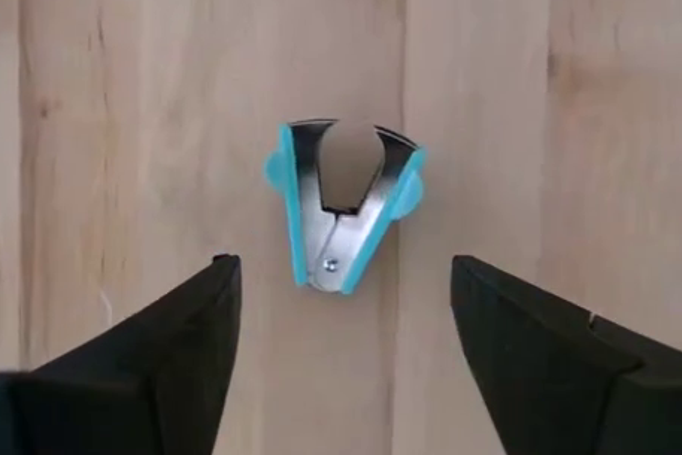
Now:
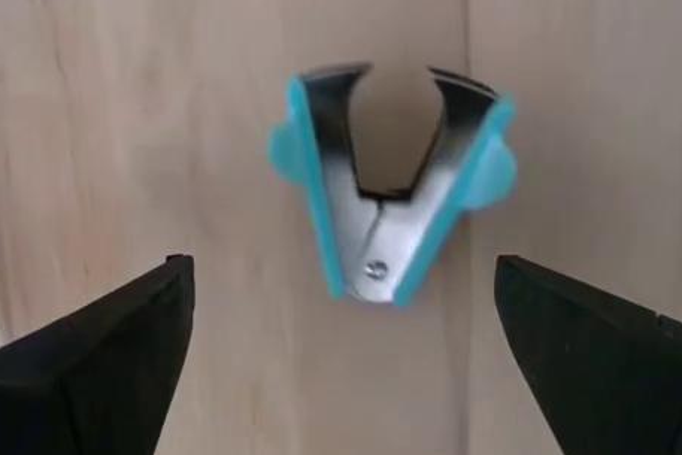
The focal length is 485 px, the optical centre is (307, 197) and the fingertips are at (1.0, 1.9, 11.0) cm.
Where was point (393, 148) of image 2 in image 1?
[346, 179]
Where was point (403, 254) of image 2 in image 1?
[351, 253]
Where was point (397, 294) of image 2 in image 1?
[344, 285]
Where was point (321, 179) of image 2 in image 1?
[297, 196]
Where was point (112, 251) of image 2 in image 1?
[126, 247]
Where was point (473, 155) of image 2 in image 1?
[401, 183]
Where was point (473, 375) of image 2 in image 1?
[398, 351]
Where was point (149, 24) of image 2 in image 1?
[179, 79]
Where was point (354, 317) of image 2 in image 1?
[311, 303]
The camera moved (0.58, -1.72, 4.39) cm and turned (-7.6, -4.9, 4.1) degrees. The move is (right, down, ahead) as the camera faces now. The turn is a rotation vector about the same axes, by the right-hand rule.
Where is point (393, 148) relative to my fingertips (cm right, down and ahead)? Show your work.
In image 1: (346, 179)
Lens distortion: small
Without the rotation = (346, 179) rotated by (7.6, 4.9, -4.1) degrees = (385, 109)
Parallax in y = 109 - 148 = -39 px
Pixels from centre = 109 - 197 = -88 px
Depth = (focal length * move down - pixels from centre * move ahead) / parallax = (485 * (-1.72) - (-88) * 4.39) / (-39) = (-834.2 - (-386.32)) / (-39) = -447.88 / (-39) = 11.5 cm
Right of the camera = (x - centre x) * depth / focal length = (393 - 307) * 11.5 / 485 = 2.0 cm
Down from the camera = (y - centre y) * depth / focal length = (148 - 197) * 11.5 / 485 = -1.2 cm
Offset = (right, down, depth) - fingertips = (2.0, -1.2, 11.5) - (1.0, 1.9, 11.0) = (1.0, -3.1, 0.5) cm
Is that point where the fingertips would close? no
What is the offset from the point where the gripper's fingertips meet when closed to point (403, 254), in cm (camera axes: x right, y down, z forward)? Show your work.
In image 1: (351, 253)
Lens distortion: small
Without the rotation = (351, 253) rotated by (7.6, 4.9, -4.1) degrees = (395, 184)
Parallax in y = 184 - 254 = -70 px
Pixels from centre = 184 - 197 = -13 px
Depth = (focal length * move down - pixels from centre * move ahead) / parallax = (485 * (-1.72) - (-13) * 4.39) / (-70) = (-834.2 - (-57.07)) / (-70) = -777.13 / (-70) = 11.1 cm
Right of the camera = (x - centre x) * depth / focal length = (403 - 307) * 11.1 / 485 = 2.2 cm
Down from the camera = (y - centre y) * depth / focal length = (254 - 197) * 11.1 / 485 = 1.3 cm
Offset = (right, down, depth) - fingertips = (2.2, 1.3, 11.1) - (1.0, 1.9, 11.0) = (1.2, -0.6, 0.1) cm
Is that point where the fingertips would close? yes
